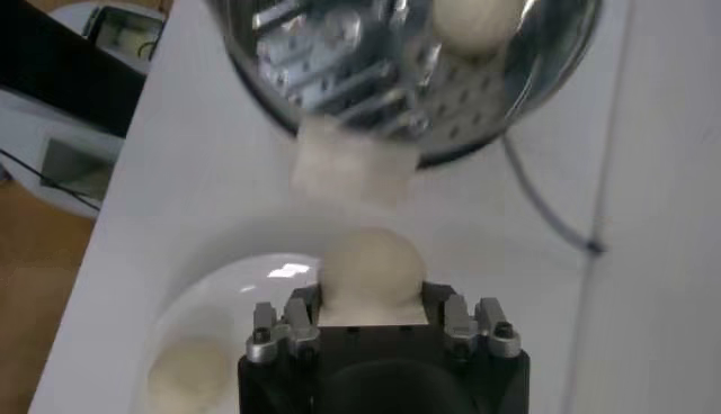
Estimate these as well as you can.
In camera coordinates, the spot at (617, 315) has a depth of 0.448 m.
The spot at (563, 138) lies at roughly 0.473 m from the camera.
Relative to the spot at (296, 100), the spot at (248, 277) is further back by 0.097 m.
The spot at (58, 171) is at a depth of 0.930 m.
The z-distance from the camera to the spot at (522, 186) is 0.461 m.
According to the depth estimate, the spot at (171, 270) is 0.417 m from the camera.
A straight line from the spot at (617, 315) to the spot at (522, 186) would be 0.195 m long.
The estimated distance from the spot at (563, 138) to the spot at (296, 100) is 0.354 m.
